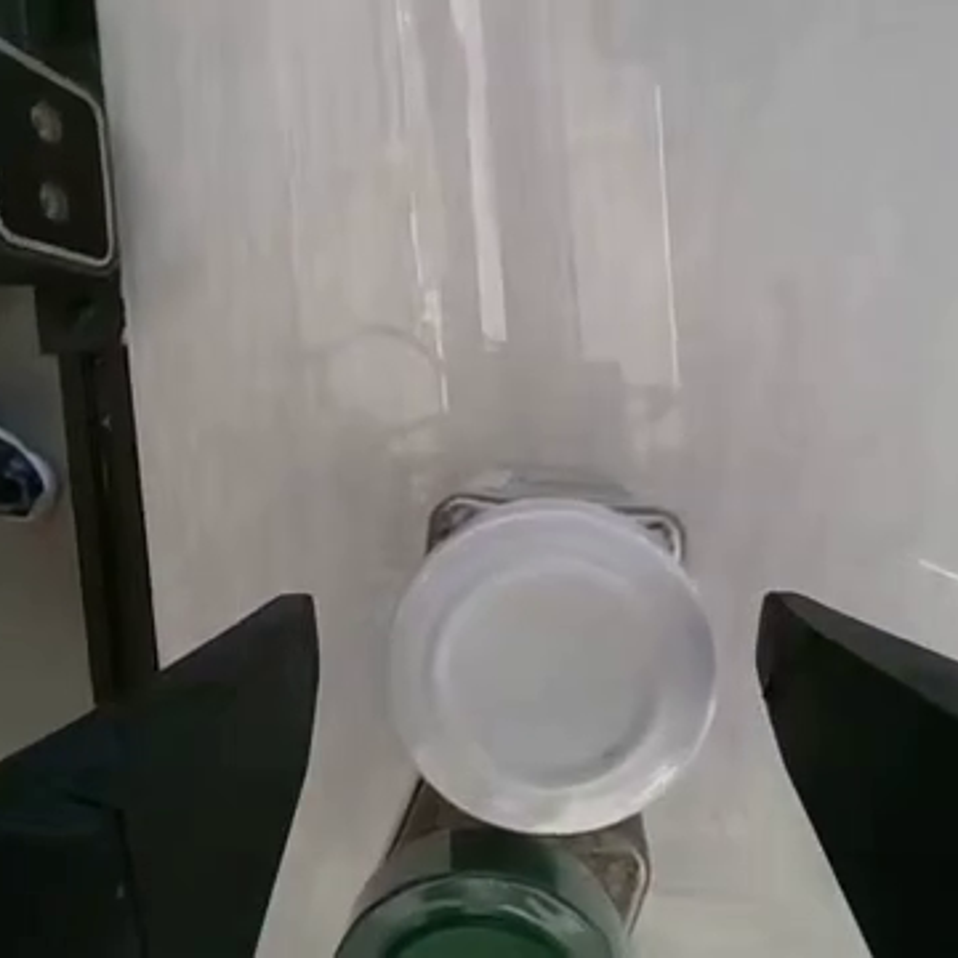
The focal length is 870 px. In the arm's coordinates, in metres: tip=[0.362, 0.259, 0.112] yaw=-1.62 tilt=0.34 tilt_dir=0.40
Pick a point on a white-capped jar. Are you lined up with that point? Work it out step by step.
White-capped jar: at (549, 661)
Where the gripper would land: (551, 611)
Gap right in the image ≈ 0.000 m
Gap up in the image ≈ -0.007 m
Image right, in the arm's axes = (cos(yaw), sin(yaw)) = (cos(-1.62), sin(-1.62)) = (-0.049, -0.999)
Image up, in the arm's axes = (-sin(yaw), cos(yaw)) = (0.999, -0.049)
Move = gap right × image right + gap up × image up = 0.000 × (-0.049, -0.999) + (-0.007) × (0.999, -0.049) = (-0.007, 0.000) m
New position = tip + move = (0.362, 0.259) + (-0.007, 0.000) = (0.355, 0.259) m
Distance to move = √((-0.007)² + 0.000²) = 0.007 m
Lined up (within 0.02 m)? 0.007 < 0.02, so yes
